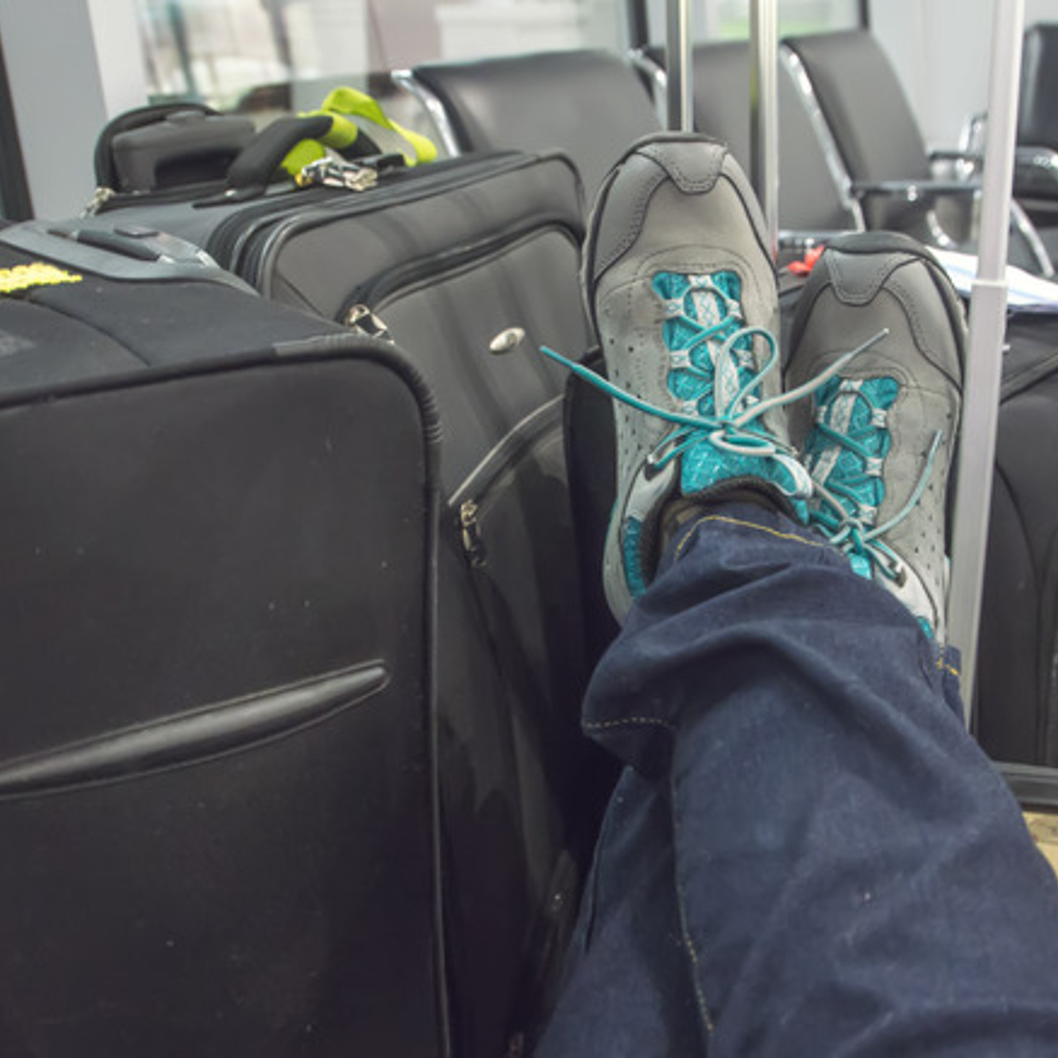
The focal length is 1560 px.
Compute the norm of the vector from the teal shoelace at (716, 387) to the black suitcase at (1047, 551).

The estimated distance from the black suitcase at (1047, 551) to the teal shoelace at (716, 387) is 23.1 cm.

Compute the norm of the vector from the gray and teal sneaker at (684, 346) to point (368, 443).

The estimated distance from point (368, 443) to the gray and teal sneaker at (684, 346) is 29.3 cm.

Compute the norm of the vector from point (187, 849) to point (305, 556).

The estimated distance from point (305, 556) to point (187, 849) is 12.1 cm.

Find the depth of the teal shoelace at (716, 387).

The z-distance from the camera to the teal shoelace at (716, 387) is 85.6 cm.

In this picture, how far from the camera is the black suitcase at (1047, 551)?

The estimated depth of the black suitcase at (1047, 551) from the camera is 92.7 cm.

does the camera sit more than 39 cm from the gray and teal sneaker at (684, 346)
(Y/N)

Y.

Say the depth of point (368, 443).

Judging by eye, point (368, 443) is 62.0 cm from the camera.

